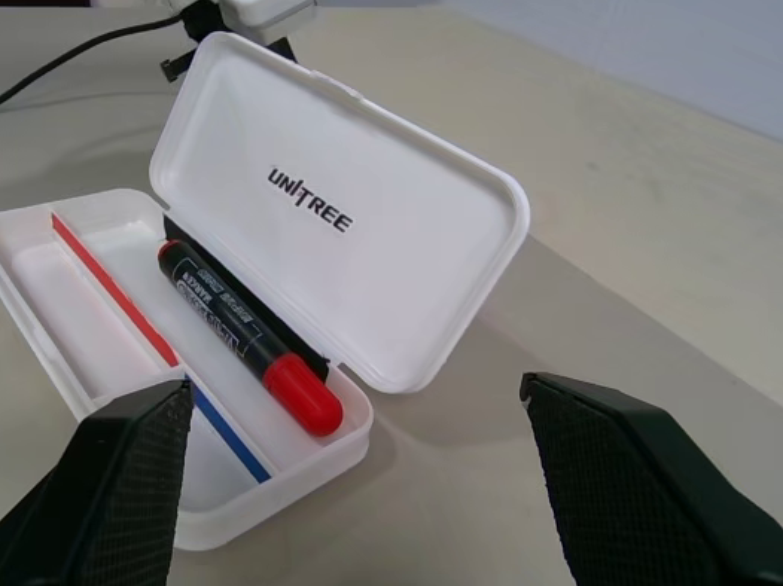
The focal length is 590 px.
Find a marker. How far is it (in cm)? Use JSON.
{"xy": [243, 332], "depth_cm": 20.7}
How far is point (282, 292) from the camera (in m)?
0.223
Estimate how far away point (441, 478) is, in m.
0.188
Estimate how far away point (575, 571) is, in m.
0.084
